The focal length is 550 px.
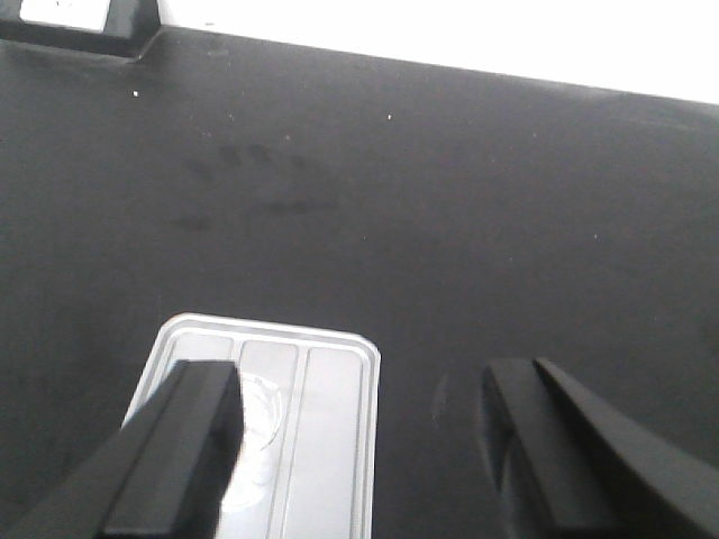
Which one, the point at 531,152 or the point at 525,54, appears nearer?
the point at 531,152

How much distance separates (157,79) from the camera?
596 mm

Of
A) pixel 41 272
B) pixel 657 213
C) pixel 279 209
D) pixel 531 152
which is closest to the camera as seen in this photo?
pixel 41 272

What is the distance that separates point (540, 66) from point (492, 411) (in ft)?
2.202

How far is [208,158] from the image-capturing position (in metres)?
0.515

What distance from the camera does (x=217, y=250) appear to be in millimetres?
437

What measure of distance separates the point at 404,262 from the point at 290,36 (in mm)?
375

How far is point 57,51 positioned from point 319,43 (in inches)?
11.46

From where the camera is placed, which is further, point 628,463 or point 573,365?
point 573,365

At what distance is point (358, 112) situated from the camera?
59.9 cm

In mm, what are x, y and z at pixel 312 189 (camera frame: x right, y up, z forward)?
(-41, 56, 503)

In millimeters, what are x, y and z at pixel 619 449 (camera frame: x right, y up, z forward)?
(35, -27, 76)

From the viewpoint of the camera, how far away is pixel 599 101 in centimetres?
68.3

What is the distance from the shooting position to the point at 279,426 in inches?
13.43

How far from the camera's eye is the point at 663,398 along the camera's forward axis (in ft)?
1.301

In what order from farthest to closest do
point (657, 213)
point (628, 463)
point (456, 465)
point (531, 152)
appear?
1. point (531, 152)
2. point (657, 213)
3. point (456, 465)
4. point (628, 463)

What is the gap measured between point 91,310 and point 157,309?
4.3 cm

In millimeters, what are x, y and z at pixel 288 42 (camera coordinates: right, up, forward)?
(-87, 257, 687)

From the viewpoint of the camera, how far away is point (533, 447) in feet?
0.275

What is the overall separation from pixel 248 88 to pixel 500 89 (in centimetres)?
29.8

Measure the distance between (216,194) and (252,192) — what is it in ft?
0.100

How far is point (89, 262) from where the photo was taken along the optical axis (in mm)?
414

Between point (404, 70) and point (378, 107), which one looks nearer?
point (378, 107)
